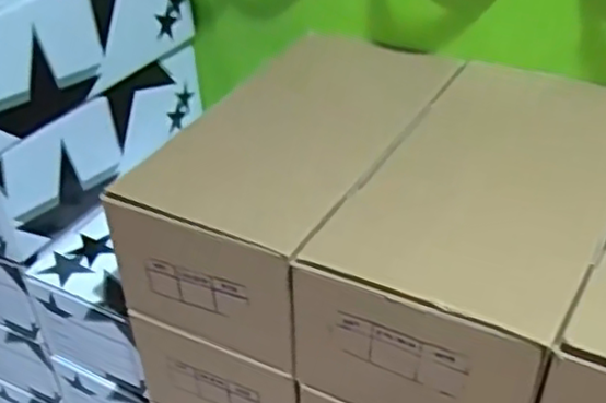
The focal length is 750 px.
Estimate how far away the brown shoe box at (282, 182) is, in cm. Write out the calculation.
Edges: (339, 35), (176, 328)
Actual span ≈ 24.3 cm
Apparent span = sqrt((339 - 176)^2 + (328 - 35)^2) = 335 px
Distance from the camera = focal length * actual span / apparent span = 750 * 24.3 / 335 = 54.4 cm
